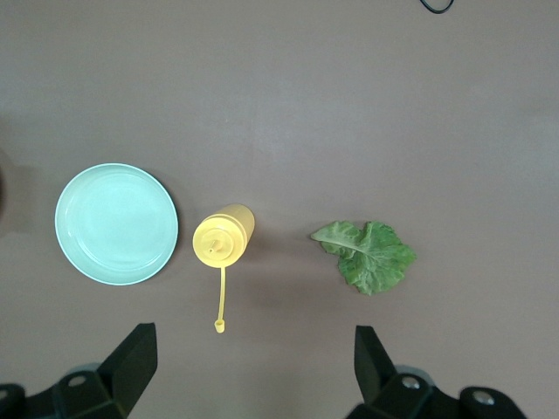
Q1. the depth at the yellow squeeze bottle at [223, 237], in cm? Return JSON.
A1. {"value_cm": 39.8}

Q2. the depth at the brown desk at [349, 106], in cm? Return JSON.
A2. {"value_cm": 54.2}

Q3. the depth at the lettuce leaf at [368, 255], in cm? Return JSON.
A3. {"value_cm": 55.0}

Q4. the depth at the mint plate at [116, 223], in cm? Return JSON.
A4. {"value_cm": 55.7}

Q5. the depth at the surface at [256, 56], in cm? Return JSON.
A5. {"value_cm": 53.4}

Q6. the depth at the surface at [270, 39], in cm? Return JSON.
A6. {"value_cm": 53.1}

